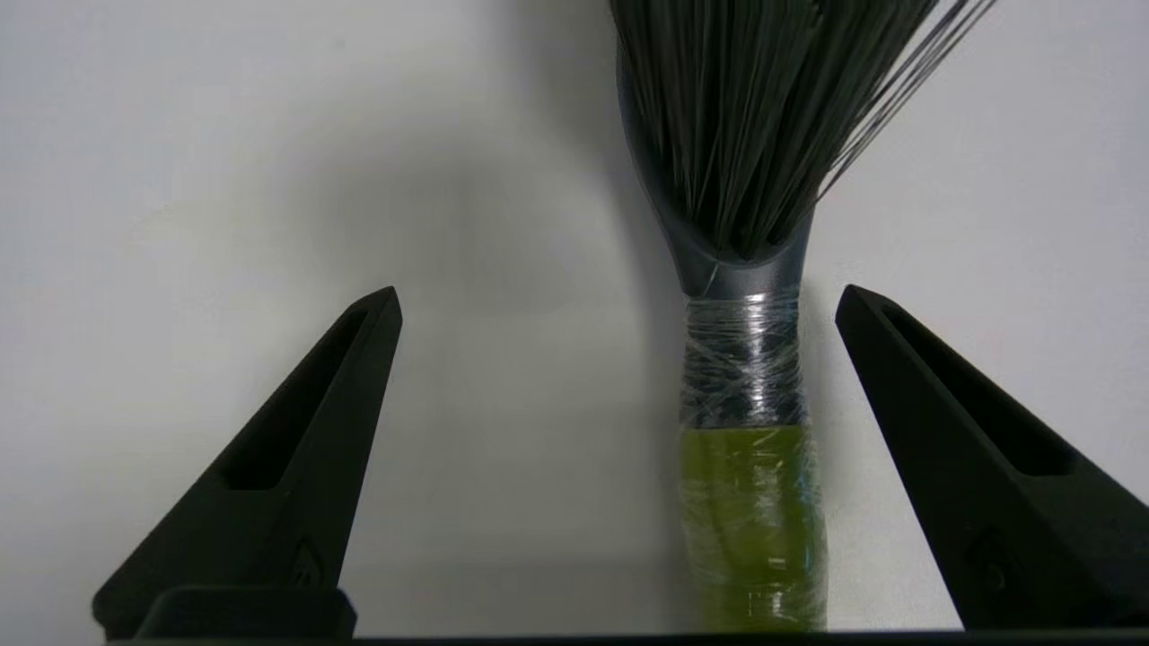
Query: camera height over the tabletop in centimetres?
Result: 14.3 cm
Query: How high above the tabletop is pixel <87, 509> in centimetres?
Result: 0.0 cm
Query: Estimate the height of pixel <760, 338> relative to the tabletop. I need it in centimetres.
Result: 3.0 cm
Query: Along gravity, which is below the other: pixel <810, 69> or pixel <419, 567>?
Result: pixel <419, 567>
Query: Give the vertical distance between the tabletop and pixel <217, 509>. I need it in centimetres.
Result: 7.4 cm
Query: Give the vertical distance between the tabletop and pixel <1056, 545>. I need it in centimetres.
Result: 7.2 cm
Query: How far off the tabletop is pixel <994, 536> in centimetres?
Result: 6.0 cm
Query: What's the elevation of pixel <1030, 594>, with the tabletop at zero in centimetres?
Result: 6.6 cm
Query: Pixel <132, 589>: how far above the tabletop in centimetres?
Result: 8.2 cm
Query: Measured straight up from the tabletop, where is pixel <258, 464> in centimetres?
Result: 6.5 cm
